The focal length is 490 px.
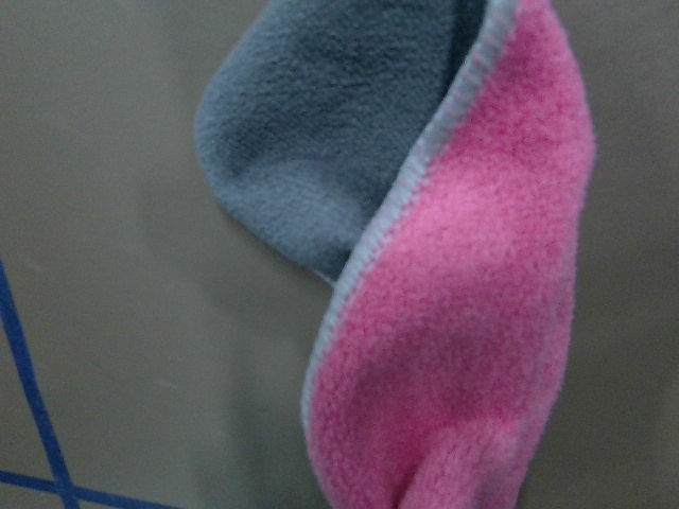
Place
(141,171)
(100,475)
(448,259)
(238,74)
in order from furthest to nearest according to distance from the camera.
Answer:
(100,475), (141,171), (238,74), (448,259)

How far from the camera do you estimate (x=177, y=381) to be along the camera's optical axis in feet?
0.696

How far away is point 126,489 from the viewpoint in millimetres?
253

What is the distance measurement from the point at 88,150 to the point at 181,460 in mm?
149

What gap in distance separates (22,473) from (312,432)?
0.731 feet

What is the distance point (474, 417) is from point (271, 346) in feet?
0.279

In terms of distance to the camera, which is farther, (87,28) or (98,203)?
(98,203)

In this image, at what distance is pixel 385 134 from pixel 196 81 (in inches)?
2.47

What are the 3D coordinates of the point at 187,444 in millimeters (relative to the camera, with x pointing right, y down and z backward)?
(-71, 89, -228)

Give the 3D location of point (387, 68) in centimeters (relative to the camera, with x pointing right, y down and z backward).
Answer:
(1.3, -5.1, -13.5)

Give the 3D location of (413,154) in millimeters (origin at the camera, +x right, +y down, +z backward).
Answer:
(19, -26, -131)

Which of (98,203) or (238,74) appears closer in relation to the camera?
(238,74)

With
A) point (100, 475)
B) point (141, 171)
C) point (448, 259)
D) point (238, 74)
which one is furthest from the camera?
point (100, 475)

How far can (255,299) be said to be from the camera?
0.185 metres

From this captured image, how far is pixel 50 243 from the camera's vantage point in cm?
19.5

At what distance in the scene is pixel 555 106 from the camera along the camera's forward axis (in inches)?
4.95

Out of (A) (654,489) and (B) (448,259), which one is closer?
(B) (448,259)

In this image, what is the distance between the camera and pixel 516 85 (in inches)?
4.82

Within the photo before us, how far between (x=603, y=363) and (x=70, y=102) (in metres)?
0.203

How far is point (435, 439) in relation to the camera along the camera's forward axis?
0.463 ft

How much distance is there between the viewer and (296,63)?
0.141 m

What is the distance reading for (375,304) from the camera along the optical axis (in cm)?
13.1
